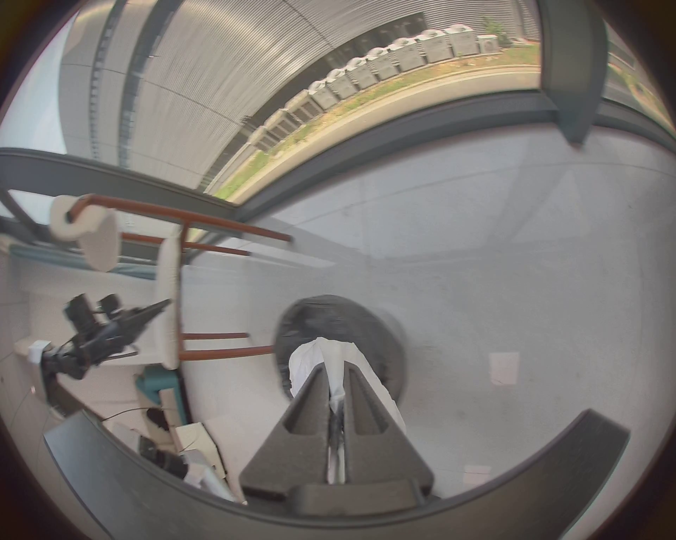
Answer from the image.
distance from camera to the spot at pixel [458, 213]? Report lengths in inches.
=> ~14.9in
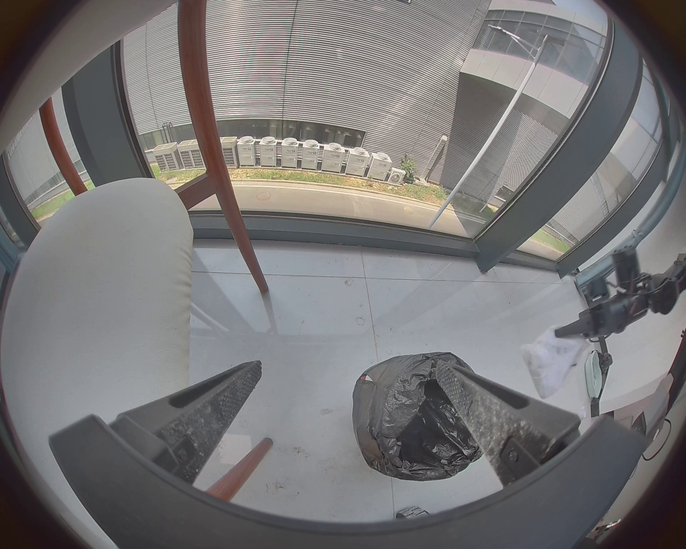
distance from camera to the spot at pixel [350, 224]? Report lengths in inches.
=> ~26.3in
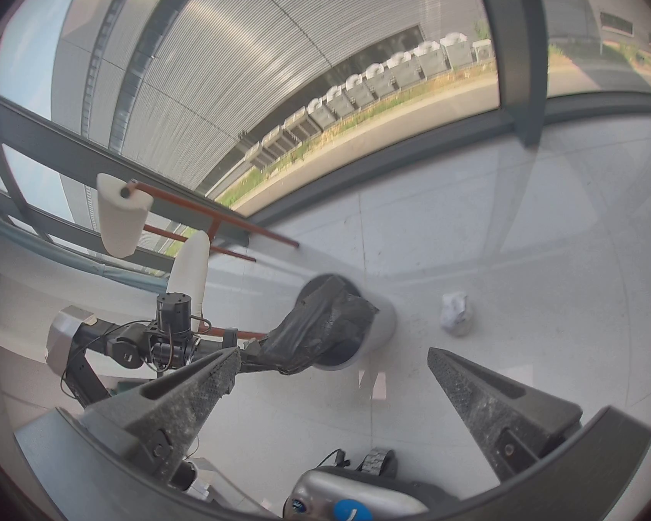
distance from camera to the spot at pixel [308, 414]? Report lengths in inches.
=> ~25.5in
